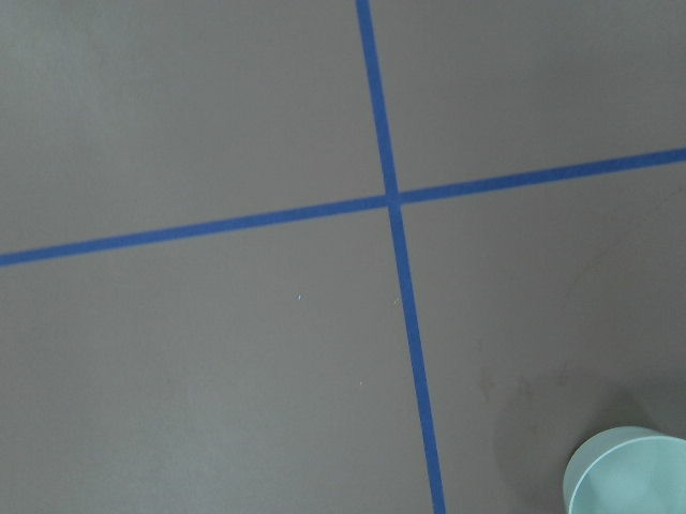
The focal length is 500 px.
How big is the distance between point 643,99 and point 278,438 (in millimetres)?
389

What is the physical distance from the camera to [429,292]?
1.290 ft

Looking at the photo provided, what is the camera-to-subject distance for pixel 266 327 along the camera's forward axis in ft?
1.331

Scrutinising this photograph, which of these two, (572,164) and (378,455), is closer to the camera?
(572,164)

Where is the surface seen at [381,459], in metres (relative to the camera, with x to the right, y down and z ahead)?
(0.031, 0.165, 0.408)

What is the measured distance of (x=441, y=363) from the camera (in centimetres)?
39.8

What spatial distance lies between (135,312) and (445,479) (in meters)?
0.289

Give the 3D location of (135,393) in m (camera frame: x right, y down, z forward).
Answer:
(-0.175, 0.114, 0.419)

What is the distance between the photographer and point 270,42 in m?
0.385

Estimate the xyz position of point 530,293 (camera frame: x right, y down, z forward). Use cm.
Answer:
(14.6, 2.7, 38.8)

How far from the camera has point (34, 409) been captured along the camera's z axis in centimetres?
42.8

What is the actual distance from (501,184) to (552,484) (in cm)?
24.5

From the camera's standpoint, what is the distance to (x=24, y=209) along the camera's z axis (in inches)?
16.23

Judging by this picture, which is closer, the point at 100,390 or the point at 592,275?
the point at 592,275

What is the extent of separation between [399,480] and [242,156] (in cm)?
29.2

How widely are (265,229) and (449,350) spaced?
0.578 ft

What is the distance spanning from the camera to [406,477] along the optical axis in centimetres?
40.8

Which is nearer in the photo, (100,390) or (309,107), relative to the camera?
(309,107)

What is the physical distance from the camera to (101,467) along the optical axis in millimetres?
428

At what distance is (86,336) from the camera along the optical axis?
418 mm

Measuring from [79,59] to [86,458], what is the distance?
0.335 m
